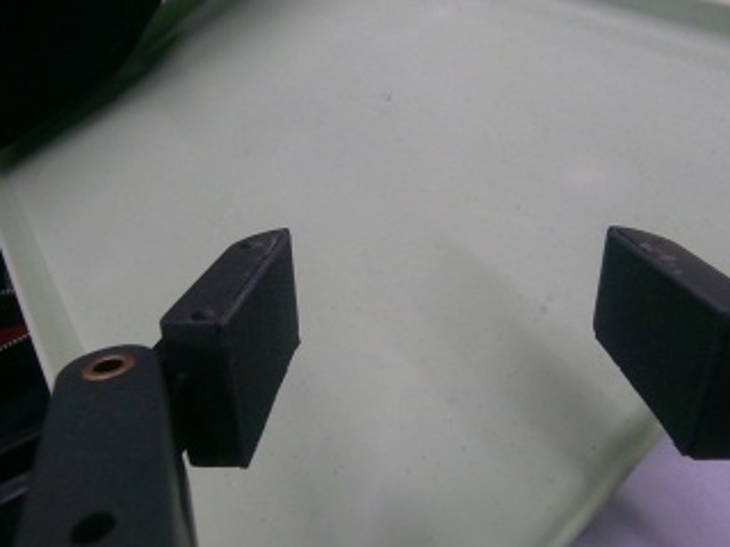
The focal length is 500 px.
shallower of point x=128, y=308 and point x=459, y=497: point x=459, y=497
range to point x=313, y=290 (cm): 18.2
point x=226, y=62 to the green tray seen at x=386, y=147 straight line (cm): 14.3
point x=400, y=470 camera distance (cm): 13.7
